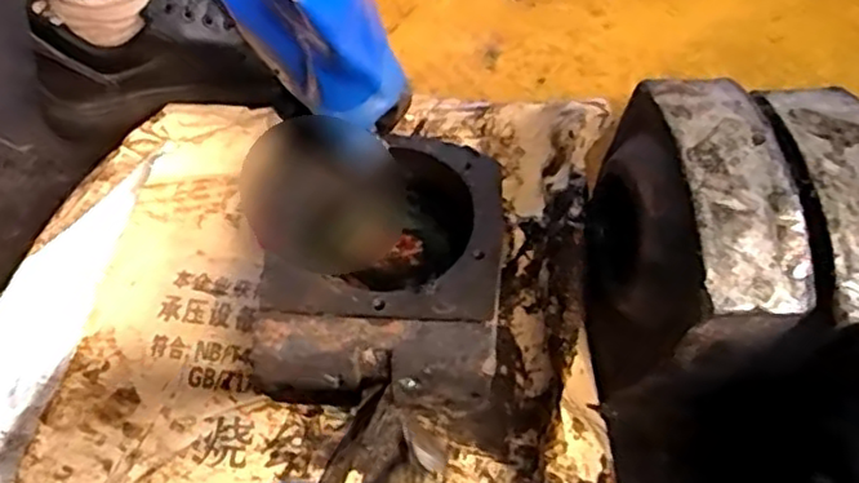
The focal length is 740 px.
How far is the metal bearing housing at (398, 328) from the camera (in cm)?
51.0
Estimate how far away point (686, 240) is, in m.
0.419
